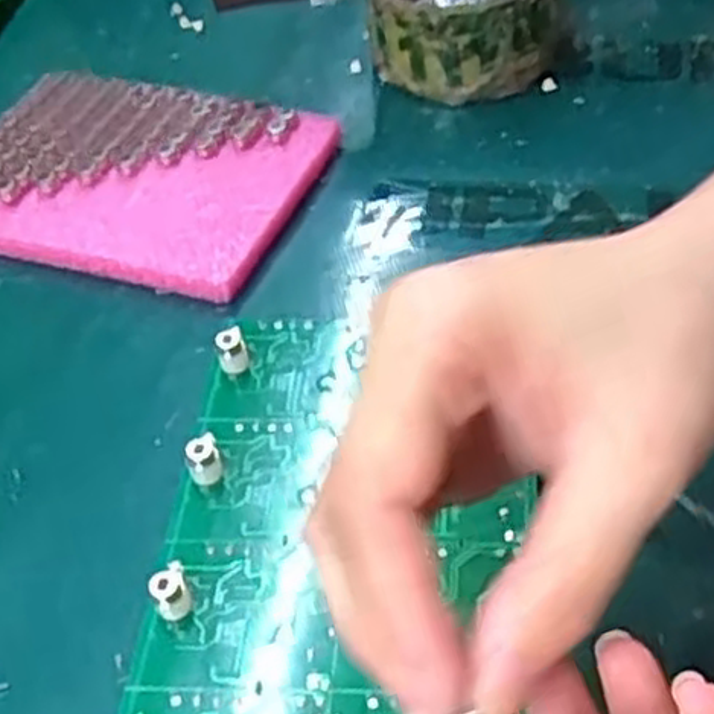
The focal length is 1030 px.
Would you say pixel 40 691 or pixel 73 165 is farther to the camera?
pixel 73 165

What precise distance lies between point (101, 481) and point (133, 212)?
0.119m

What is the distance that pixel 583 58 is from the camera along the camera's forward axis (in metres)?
0.469

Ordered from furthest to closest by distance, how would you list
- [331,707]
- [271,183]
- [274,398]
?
1. [271,183]
2. [274,398]
3. [331,707]

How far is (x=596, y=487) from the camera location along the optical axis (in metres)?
0.190

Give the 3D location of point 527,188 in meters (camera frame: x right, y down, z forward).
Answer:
(0.069, -0.068, 0.411)

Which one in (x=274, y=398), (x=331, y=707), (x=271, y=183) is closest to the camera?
(x=331, y=707)

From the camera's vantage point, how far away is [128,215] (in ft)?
1.345

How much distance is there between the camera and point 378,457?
188 millimetres

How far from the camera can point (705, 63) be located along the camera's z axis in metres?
0.451

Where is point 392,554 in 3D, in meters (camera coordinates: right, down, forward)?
(0.007, 0.036, 0.185)

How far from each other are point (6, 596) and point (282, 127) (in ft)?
0.718

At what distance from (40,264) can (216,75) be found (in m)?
0.147

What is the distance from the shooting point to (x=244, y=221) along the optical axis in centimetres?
40.1

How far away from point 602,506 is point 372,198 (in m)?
0.251

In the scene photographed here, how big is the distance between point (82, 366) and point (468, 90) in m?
0.202

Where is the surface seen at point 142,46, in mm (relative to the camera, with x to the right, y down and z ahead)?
(-101, -149, 519)

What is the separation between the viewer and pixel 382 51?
46.2cm

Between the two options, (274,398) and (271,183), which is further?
(271,183)

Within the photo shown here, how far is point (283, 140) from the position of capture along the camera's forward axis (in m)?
0.433

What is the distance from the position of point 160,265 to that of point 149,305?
15 millimetres

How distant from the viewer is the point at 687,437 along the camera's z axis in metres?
0.195

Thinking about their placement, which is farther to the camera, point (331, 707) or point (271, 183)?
point (271, 183)
